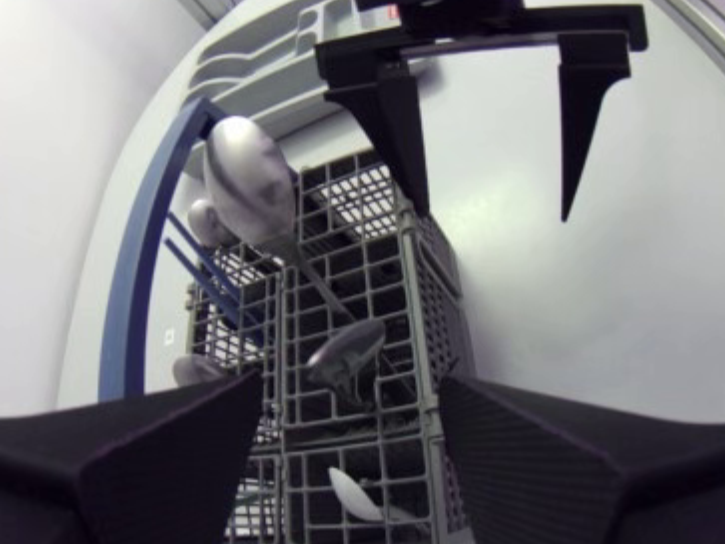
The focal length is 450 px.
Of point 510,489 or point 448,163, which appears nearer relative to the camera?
point 510,489

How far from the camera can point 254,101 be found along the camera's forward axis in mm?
537

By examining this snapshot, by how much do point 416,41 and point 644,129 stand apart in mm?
236

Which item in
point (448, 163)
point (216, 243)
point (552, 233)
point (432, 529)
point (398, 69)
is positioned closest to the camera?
point (432, 529)

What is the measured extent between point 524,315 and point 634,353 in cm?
8.1

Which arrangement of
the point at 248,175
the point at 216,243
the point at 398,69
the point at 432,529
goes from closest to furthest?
1. the point at 432,529
2. the point at 248,175
3. the point at 398,69
4. the point at 216,243

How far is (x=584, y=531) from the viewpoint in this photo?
0.153ft

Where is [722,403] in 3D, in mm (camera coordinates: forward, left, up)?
(203, -220, -80)

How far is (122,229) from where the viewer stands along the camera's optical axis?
0.62m

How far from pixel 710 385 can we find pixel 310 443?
23.9 cm

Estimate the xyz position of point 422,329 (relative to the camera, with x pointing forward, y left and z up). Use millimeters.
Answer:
(196, -26, -25)

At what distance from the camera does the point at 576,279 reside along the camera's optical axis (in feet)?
0.94

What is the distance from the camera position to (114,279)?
5.82 inches

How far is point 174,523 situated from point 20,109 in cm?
85.3

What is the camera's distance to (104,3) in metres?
0.85

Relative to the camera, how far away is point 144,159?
27.43 inches

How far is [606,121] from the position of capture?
0.32 metres

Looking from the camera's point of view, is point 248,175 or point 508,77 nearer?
point 248,175

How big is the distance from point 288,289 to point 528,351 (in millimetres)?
162

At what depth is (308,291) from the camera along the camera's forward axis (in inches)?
9.21

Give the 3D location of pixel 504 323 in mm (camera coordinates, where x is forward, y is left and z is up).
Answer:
(300, -98, -35)

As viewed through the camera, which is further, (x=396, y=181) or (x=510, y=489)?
(x=396, y=181)

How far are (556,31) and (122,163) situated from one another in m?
0.79
